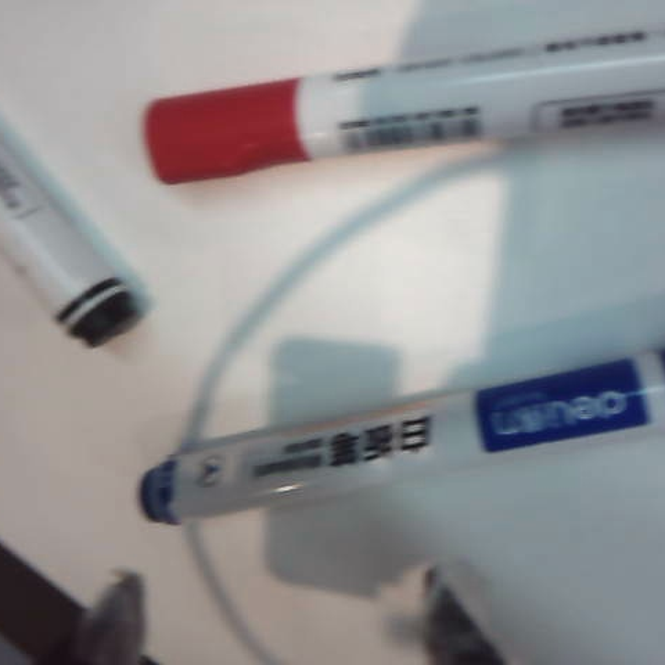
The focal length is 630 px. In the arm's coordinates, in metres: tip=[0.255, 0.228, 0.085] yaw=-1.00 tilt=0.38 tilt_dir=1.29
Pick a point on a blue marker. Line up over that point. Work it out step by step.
Blue marker: at (448, 444)
Going straight down, the gripper lands at: (347, 470)
Offset right in the image ≈ 0.020 m
Offset up in the image ≈ 0.009 m
Image right, in the arm's axes = (cos(yaw), sin(yaw)) = (cos(-1.00), sin(-1.00)) = (0.540, -0.841)
Image up, in the arm's axes = (-sin(yaw), cos(yaw)) = (0.841, 0.540)
Move = offset right · image right + offset up · image up = 0.020 · (0.540, -0.841) + 0.009 · (0.841, 0.540) = (0.018, -0.012) m
Goal = tip + move = (0.255, 0.228) + (0.018, -0.012) = (0.273, 0.216) m
Distance to move = √(0.018² + (-0.012)²) = 0.022 m
Already lined up (within 0.02 m)? 0.022 ≥ 0.02, so no
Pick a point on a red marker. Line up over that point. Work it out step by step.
Red marker: at (448, 117)
Going straight down, the gripper lands at: (347, 470)
Offset right in the image ≈ 0.016 m
Offset up in the image ≈ 0.068 m
Image right, in the arm's axes = (cos(yaw), sin(yaw)) = (cos(-1.00), sin(-1.00)) = (0.540, -0.841)
Image up, in the arm's axes = (-sin(yaw), cos(yaw)) = (0.841, 0.540)
Move = offset right · image right + offset up · image up = 0.016 · (0.540, -0.841) + 0.068 · (0.841, 0.540) = (0.066, 0.023) m
Goal = tip + move = (0.255, 0.228) + (0.066, 0.023) = (0.321, 0.251) m
Distance to move = √(0.066² + 0.023²) = 0.070 m
Already lined up (within 0.02 m)? 0.070 ≥ 0.02, so no
